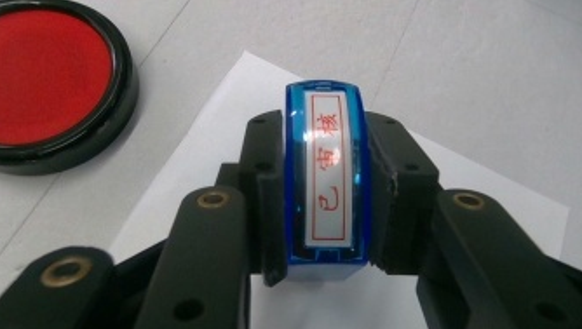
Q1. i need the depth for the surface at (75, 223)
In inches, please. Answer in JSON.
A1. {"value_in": 5.1}

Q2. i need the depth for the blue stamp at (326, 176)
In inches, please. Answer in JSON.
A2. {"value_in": 3.9}

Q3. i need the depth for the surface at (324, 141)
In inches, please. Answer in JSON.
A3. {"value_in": 4.0}

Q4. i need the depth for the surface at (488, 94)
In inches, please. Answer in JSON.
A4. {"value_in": 6.6}

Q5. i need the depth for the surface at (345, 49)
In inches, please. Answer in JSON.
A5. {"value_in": 6.6}

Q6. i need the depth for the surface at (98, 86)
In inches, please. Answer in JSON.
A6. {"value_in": 5.3}

